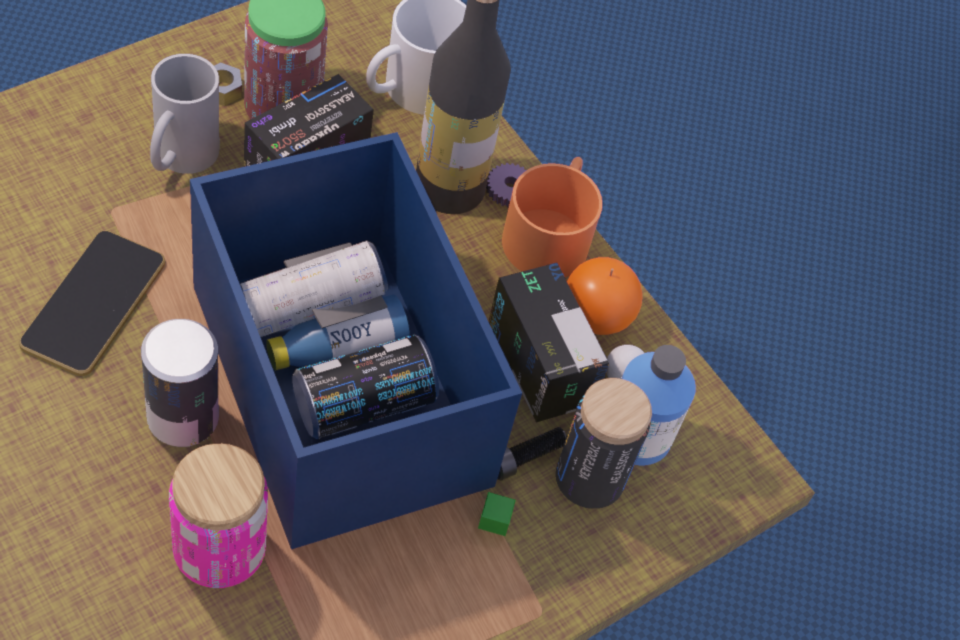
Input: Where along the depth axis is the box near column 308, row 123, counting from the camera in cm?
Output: Approximately 161cm.
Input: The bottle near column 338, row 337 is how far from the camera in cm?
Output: I'd say 150cm.
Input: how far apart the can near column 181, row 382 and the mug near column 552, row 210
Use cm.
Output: Approximately 48cm.
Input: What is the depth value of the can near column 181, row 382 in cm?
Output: The camera is 137cm from the can near column 181, row 382.
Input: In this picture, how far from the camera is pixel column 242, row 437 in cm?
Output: Pixel column 242, row 437 sits about 148cm away.
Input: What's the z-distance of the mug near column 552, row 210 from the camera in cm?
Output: The depth is 168cm.
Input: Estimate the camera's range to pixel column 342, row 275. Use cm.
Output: Close to 147cm.
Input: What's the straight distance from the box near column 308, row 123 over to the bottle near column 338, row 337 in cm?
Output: About 25cm.
